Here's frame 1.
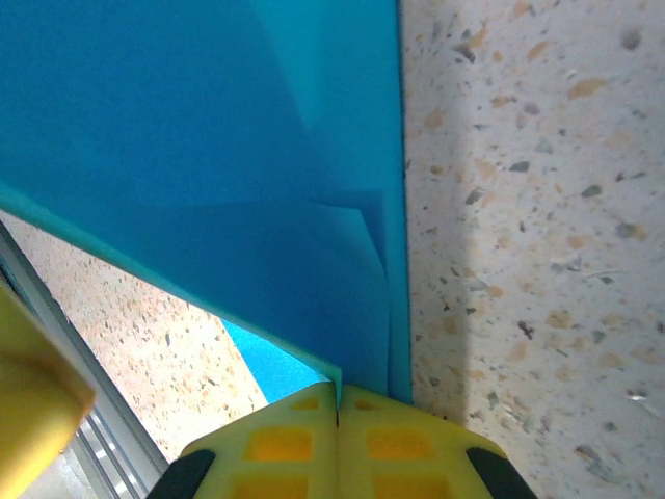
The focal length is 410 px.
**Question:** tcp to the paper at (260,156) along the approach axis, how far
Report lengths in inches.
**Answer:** Close to 0.5 inches.

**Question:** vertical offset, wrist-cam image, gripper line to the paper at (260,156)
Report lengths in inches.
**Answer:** I'd say 2.1 inches up.

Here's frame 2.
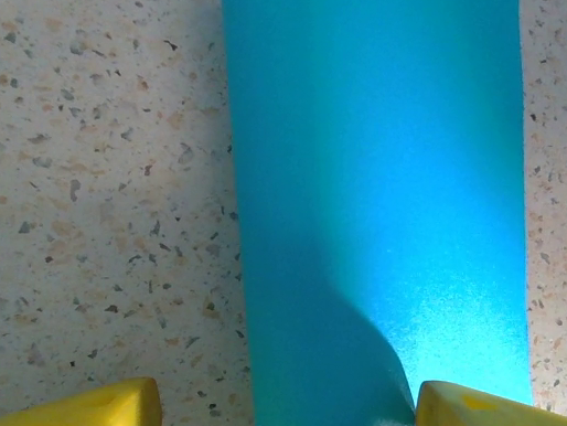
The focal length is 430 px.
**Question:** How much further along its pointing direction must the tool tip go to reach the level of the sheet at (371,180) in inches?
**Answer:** Approximately 0.8 inches.

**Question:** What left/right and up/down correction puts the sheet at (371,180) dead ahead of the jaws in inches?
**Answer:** Roughly 0.7 inches right and 1.7 inches up.

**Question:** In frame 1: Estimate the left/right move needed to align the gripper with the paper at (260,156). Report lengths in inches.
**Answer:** Roughly 0.6 inches left for the paper at (260,156).

